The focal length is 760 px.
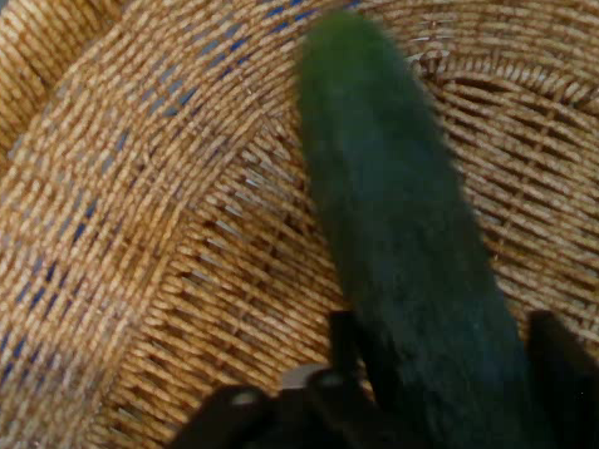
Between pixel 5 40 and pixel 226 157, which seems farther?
pixel 226 157

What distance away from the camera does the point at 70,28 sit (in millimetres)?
187

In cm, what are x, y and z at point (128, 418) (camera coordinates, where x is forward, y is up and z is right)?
(22.4, -5.7, -5.0)

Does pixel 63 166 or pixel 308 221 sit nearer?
pixel 63 166

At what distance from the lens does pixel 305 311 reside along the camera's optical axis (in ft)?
0.743

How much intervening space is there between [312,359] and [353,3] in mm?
106

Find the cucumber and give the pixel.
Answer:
[416,297]

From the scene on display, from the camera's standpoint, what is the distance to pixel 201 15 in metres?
0.210

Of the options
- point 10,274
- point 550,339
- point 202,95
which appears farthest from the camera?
point 202,95

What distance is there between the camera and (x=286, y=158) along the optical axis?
9.25 inches

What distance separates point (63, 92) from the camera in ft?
0.642

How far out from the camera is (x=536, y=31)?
22.7cm

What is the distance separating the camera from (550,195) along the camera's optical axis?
225 mm

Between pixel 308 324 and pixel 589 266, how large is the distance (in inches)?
3.27

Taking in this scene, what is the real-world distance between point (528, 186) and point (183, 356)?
11.4 centimetres

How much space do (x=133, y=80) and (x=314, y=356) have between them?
0.094m

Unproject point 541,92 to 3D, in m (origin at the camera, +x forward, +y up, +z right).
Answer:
(0.230, 0.040, 0.073)

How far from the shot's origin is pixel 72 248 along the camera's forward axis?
0.213 metres
